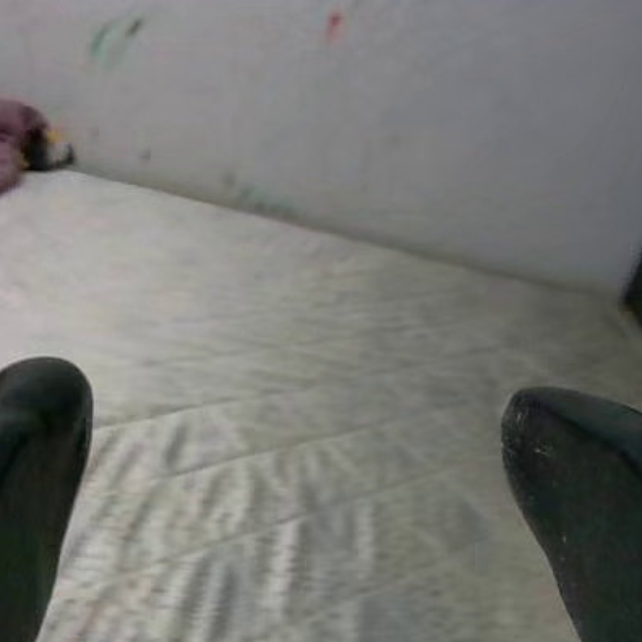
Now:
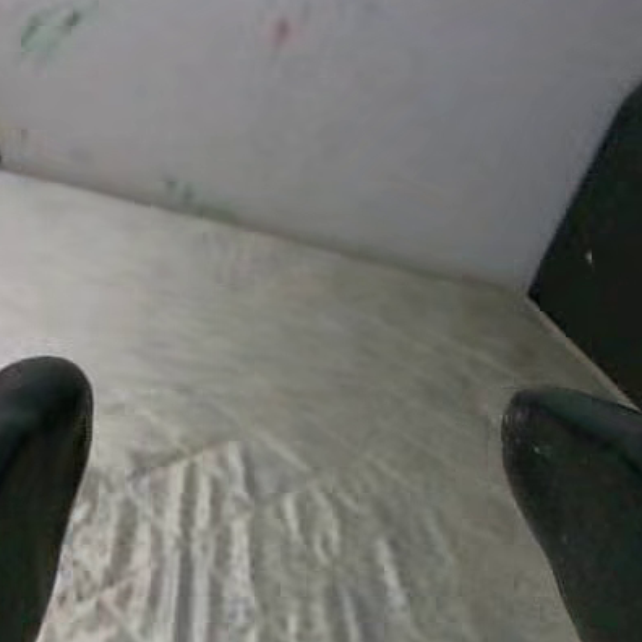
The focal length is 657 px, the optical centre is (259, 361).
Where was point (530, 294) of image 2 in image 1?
[627, 300]
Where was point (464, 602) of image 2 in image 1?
[366, 602]
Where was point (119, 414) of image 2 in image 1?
hidden
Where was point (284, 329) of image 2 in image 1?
[294, 319]
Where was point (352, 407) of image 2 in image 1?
[334, 397]
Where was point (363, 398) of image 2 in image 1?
[353, 389]
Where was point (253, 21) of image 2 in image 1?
[305, 15]
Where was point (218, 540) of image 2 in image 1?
[111, 502]
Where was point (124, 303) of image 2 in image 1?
[132, 286]
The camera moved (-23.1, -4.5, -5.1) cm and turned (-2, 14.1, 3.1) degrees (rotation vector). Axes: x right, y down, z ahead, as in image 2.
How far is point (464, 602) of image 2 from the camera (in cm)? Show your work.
In image 1: (366, 602)
Lens distortion: small
Corrected for the turn = (366, 602) rotated by (2, -14.1, -3.1) degrees = (215, 572)
Disparity in x = 215 - 464 = -249 px
Pixels from centre = 215 - 259 = -44 px
Depth = (focal length * move right - pixels from centre * move ahead) / disparity = (657 * (-23.1) - (-44) * (-5.1)) / (-249) = (-15176.7 - 224.4) / (-249) = -15401.1 / (-249) = 61.9 cm
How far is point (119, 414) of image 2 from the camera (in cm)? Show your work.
In image 1: hidden, so can't triangulate
Depth: about 72.2 cm
